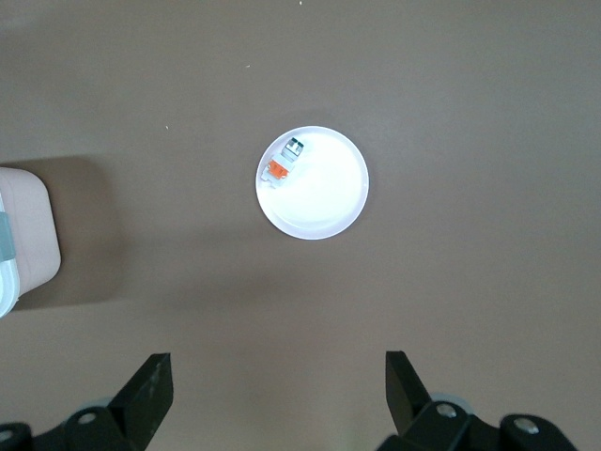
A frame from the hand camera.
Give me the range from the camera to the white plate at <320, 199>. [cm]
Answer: 61.0
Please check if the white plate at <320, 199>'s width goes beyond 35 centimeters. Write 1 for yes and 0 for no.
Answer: 0
